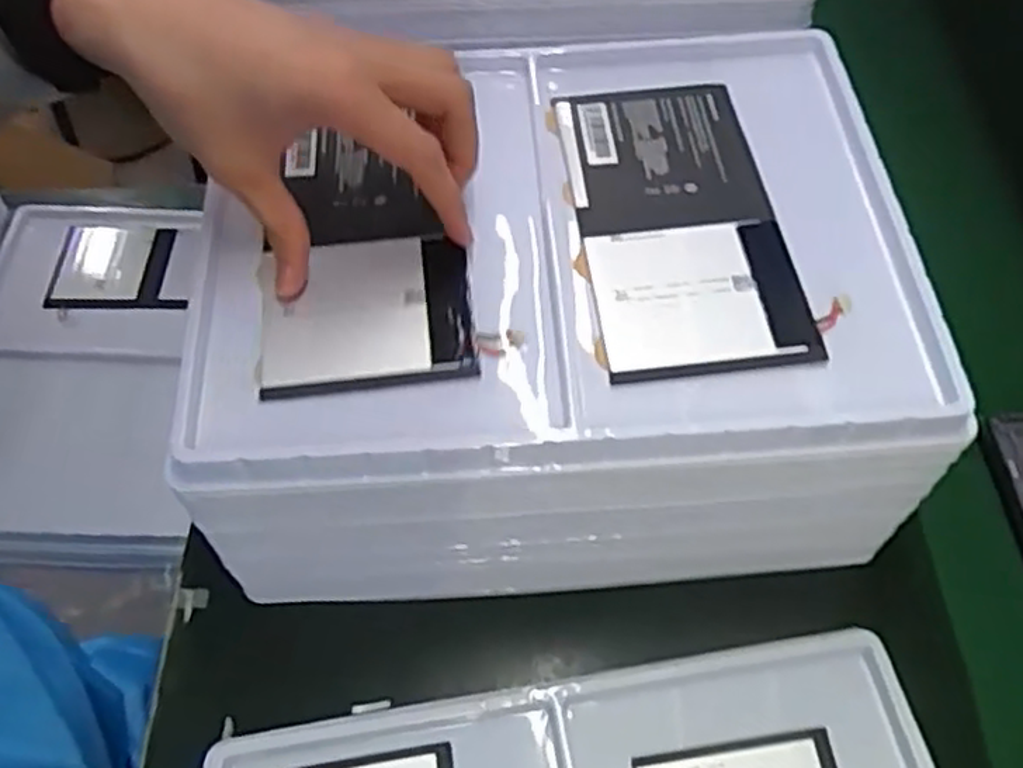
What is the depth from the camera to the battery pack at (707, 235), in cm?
41.6
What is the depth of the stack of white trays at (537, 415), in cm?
46.3
